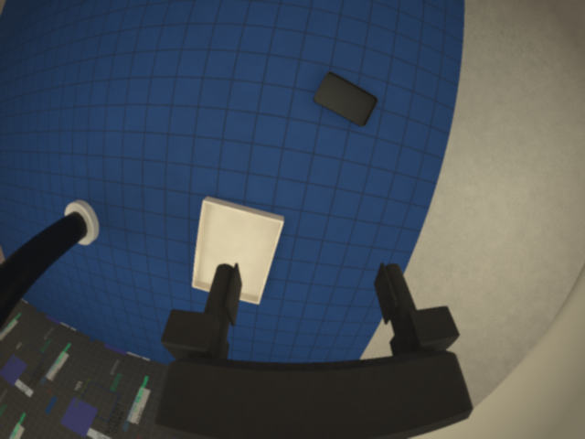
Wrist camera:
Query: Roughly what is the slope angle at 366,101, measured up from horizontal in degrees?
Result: 1
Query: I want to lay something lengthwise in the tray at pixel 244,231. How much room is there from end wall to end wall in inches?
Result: 6.3
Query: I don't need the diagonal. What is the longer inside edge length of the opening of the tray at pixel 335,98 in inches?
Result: 3.2
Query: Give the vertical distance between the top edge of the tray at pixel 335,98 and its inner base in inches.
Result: 0.3
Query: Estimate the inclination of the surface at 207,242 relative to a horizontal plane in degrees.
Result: 0
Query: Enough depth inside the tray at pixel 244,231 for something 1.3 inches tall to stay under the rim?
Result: No
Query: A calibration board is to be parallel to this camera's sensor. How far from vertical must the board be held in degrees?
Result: 68
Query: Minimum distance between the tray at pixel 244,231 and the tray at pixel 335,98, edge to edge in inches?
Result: 6.8
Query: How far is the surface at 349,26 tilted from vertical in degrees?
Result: 90
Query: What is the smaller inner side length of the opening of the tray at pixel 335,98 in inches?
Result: 1.9
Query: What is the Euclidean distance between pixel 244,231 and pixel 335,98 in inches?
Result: 9.6
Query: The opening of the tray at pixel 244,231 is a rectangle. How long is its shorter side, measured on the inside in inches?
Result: 4.6
